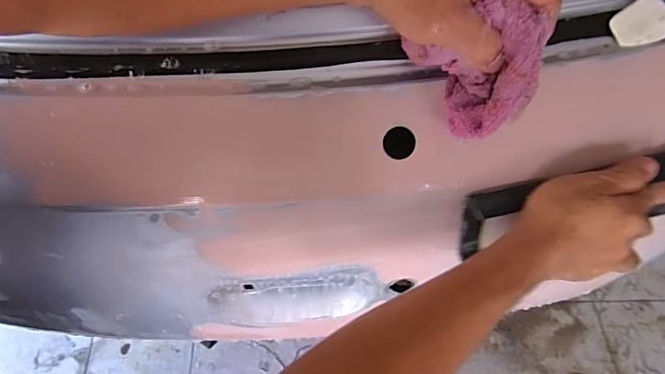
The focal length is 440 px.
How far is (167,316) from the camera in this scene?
0.49 m

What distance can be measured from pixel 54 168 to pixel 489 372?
1239 mm

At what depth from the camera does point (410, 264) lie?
0.44 m

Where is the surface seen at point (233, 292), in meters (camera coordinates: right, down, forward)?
(-0.107, 0.114, 0.468)

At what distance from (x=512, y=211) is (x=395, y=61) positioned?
155 millimetres

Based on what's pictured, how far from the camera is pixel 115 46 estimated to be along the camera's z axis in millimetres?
332

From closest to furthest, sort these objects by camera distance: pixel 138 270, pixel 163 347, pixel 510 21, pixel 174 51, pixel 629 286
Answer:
1. pixel 510 21
2. pixel 174 51
3. pixel 138 270
4. pixel 163 347
5. pixel 629 286

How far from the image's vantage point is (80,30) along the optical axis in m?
0.29

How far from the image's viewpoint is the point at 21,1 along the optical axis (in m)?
0.27

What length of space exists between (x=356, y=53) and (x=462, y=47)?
0.09 meters

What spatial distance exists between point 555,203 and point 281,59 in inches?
9.47

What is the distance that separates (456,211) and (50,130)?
0.35 m

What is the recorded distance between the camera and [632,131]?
15.16 inches

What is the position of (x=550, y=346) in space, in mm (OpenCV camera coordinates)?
(620, 455, 1286)

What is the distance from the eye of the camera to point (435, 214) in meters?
0.39

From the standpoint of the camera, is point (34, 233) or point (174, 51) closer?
point (174, 51)

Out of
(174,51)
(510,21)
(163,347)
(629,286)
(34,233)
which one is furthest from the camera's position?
(629,286)

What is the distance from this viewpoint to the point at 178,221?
0.37m

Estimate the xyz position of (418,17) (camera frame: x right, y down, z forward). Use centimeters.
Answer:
(5.6, -11.2, 28.7)

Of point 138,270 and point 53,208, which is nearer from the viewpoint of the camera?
point 53,208

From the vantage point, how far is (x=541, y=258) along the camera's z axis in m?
0.33

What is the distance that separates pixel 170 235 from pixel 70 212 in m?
0.08

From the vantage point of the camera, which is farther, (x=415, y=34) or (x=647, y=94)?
(x=647, y=94)
